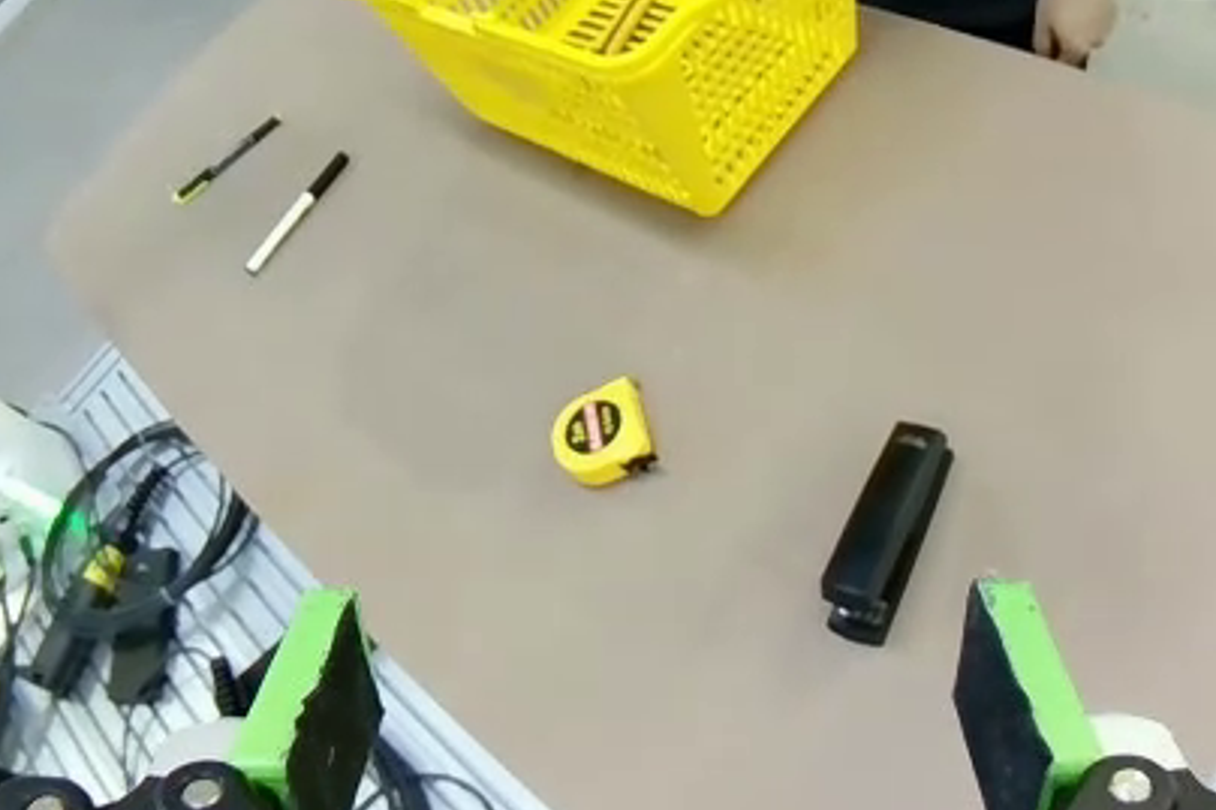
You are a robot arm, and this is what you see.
Let's figure out how wide the tape measure @ column 600, row 438 is.
A) 10.4 cm
B) 2.2 cm
C) 6.2 cm
D) 3.7 cm
C
